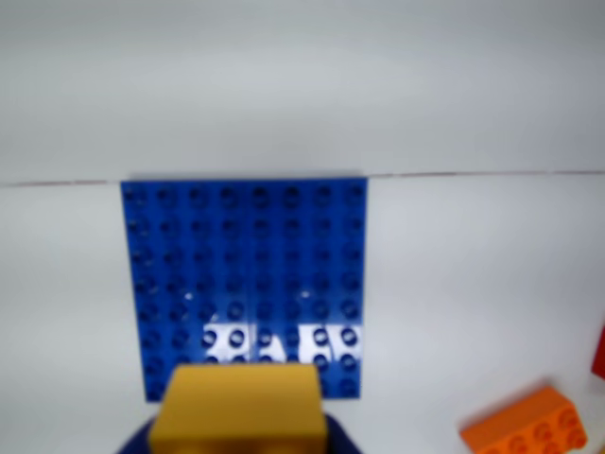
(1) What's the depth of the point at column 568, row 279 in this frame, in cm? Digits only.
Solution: 39
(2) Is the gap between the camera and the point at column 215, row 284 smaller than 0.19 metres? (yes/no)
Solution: no
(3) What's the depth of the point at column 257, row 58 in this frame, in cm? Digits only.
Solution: 36
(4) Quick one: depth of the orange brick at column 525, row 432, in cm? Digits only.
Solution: 39
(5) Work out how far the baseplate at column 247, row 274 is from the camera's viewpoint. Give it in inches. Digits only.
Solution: 15
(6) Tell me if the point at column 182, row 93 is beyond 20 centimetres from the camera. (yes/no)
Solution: yes
